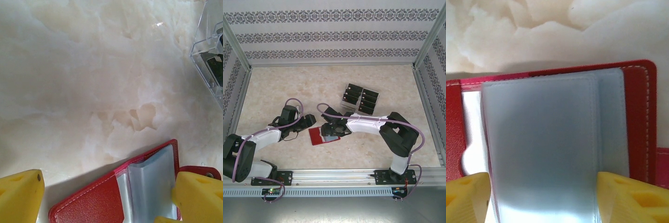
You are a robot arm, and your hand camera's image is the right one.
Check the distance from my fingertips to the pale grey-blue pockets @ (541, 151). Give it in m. 0.016
